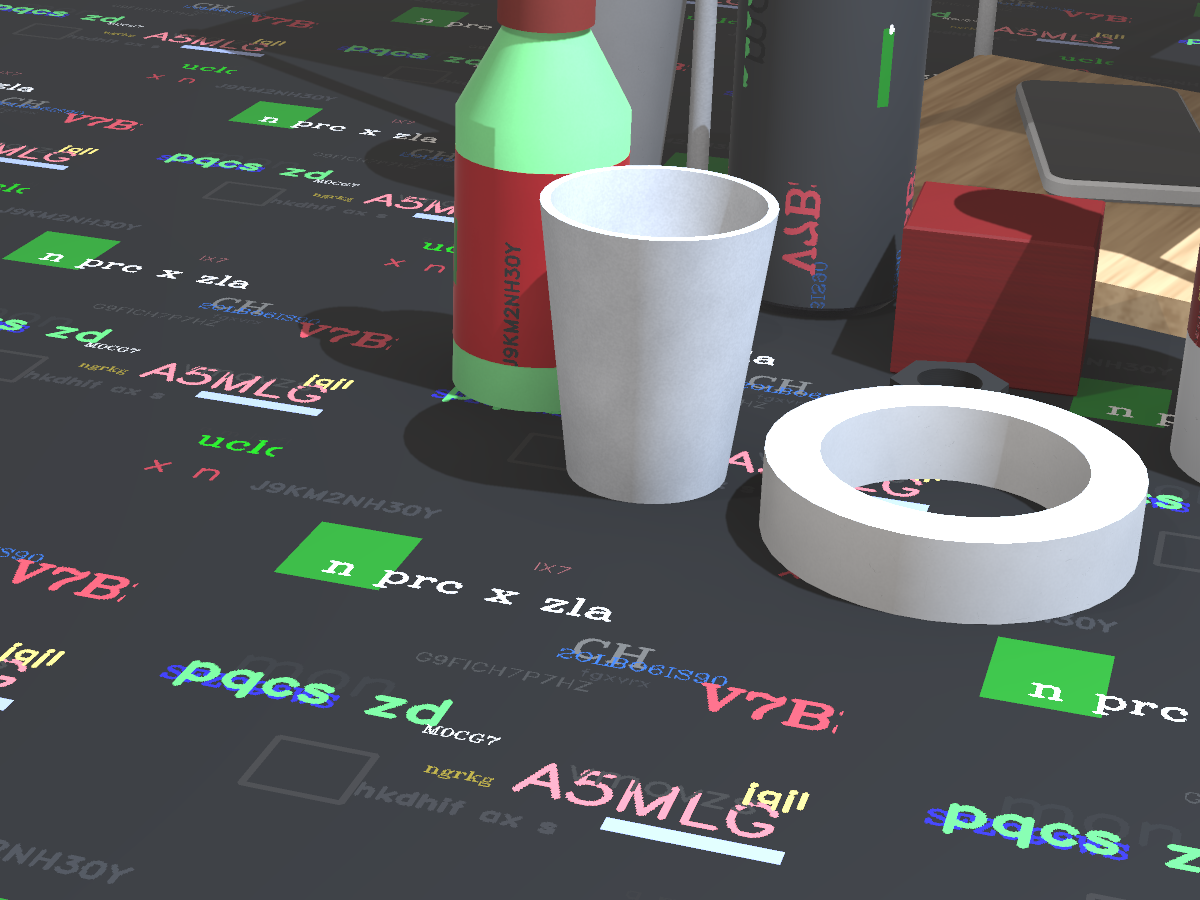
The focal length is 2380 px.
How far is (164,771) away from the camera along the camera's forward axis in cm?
55.0

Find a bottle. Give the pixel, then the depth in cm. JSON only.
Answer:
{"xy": [503, 166], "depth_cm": 71.9}

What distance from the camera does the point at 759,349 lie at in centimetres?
80.6

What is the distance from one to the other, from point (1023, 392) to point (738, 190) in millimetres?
140

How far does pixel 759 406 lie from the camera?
0.760 metres

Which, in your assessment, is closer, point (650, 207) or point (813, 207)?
point (650, 207)

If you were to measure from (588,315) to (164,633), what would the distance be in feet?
0.489

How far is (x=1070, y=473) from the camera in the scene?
685 millimetres

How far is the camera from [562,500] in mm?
691

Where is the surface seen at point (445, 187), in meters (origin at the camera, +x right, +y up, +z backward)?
(-0.062, 0.105, -0.954)

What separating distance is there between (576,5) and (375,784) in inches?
10.65

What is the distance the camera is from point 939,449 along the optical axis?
0.710 m

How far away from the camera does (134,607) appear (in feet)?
2.042

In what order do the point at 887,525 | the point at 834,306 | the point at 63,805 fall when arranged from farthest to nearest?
1. the point at 834,306
2. the point at 887,525
3. the point at 63,805

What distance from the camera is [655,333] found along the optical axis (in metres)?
0.662

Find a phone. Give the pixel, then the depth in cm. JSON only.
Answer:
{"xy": [1112, 142], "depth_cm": 97.1}

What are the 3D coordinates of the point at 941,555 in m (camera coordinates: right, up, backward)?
(0.090, -0.028, -0.623)

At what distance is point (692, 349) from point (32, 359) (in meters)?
0.237

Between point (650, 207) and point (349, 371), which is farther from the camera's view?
point (349, 371)
